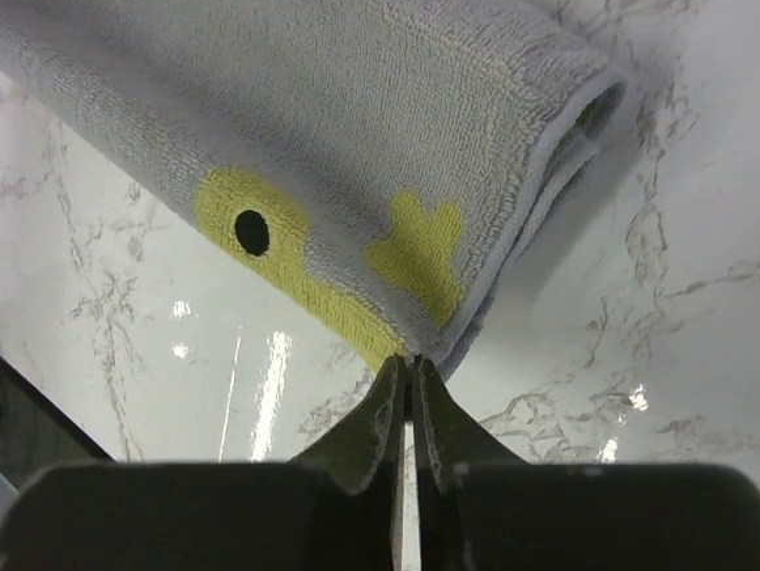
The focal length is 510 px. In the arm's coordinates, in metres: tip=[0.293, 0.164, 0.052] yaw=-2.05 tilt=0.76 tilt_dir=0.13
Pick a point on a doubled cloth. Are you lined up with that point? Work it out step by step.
Doubled cloth: pixel (327, 153)
Where the gripper would land if it went straight down: (467, 328)
Gap right in the picture: about -0.047 m
Gap up in the picture: about 0.061 m
Picture right, in the arm's axes = (cos(yaw), sin(yaw)) = (cos(-2.05), sin(-2.05)) = (-0.461, -0.887)
Picture up, in the arm's axes = (-sin(yaw), cos(yaw)) = (0.887, -0.461)
Move = gap right * picture right + gap up * picture up = -0.047 * (-0.461, -0.887) + 0.061 * (0.887, -0.461) = (0.076, 0.014) m
Target = tip + move = (0.293, 0.164) + (0.076, 0.014) = (0.369, 0.178) m
Length of the move = sqrt(0.076^2 + 0.014^2) = 0.077 m
Lined up (within 0.02 m)? 0.077 >= 0.02, so no
